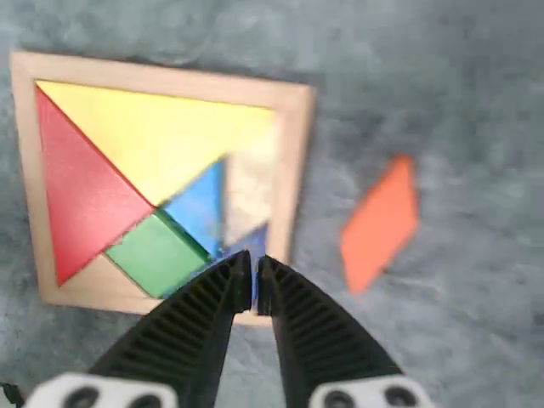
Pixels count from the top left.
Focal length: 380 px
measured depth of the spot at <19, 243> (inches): 8
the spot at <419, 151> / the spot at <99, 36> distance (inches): 6
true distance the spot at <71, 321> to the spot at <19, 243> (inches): 2
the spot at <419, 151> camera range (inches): 7
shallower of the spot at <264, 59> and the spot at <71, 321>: spot at <264, 59>
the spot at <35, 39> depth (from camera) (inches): 6
